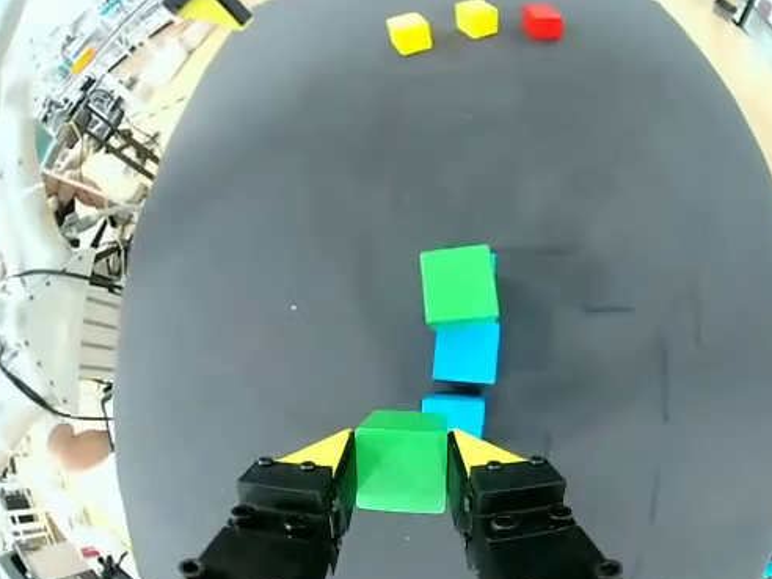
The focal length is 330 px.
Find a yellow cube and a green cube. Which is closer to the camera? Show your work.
Yellow cube: at (408, 27), depth ~ 20.6 cm
Green cube: at (457, 276), depth ~ 13.3 cm
Compare the depths: 13.3 < 20.6
Answer: green cube
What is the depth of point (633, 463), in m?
0.15
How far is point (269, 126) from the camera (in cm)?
24.4
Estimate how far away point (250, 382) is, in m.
0.20
